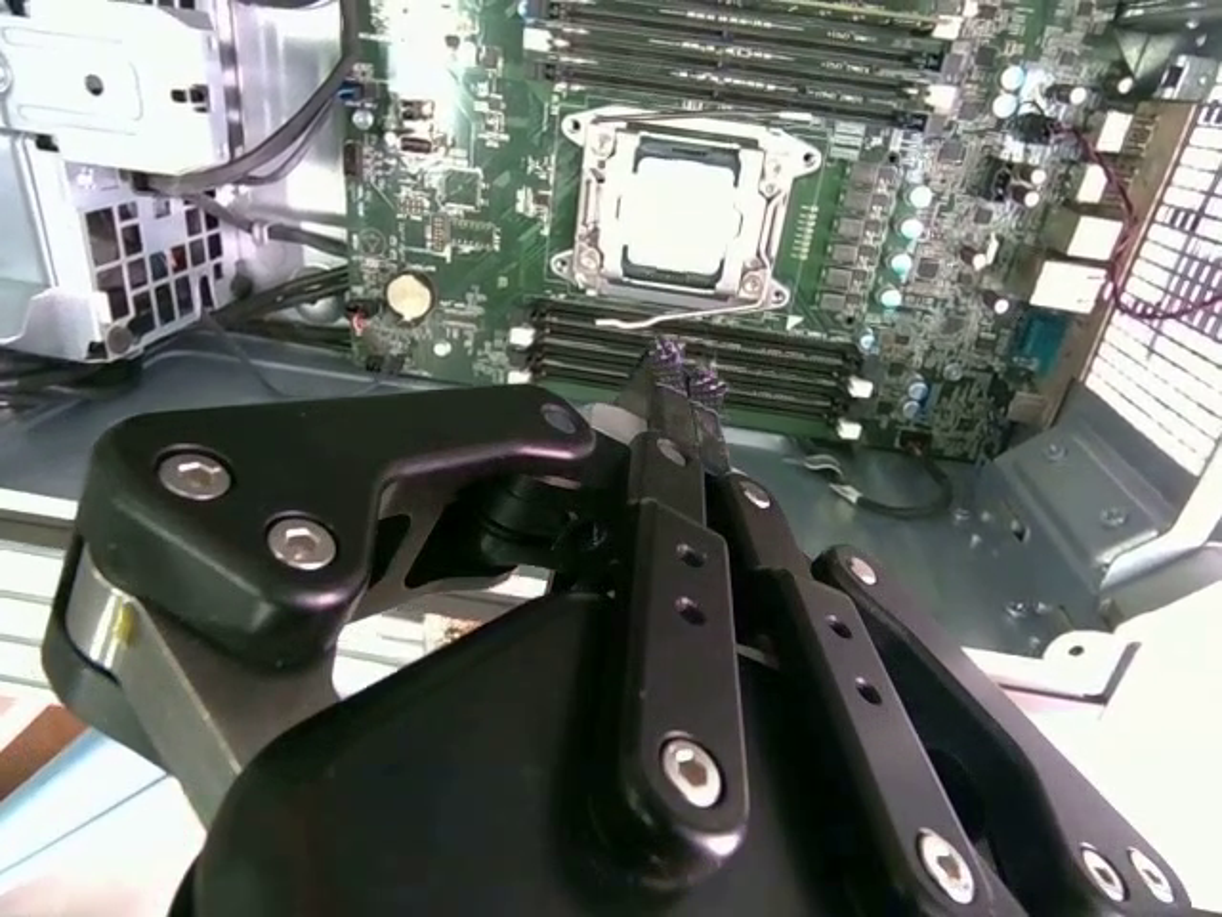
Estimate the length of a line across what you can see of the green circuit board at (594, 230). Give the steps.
Physical span ≈ 28.7 cm
Edge pixels: (350, 230), (1041, 230)
Span in pixels = 1041 - 350 = 691 px
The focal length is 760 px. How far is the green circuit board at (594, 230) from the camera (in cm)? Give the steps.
Distance from the camera = focal length × physical span / span in pixels = 760 × 28.7 / 691 = 31.6 cm
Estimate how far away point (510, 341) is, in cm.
32.7
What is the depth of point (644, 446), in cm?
12.0
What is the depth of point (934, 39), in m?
0.270
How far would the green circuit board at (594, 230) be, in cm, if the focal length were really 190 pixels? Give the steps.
Distance from the camera = focal length × physical span / span in pixels = 190 × 28.7 / 691 = 7.9 cm
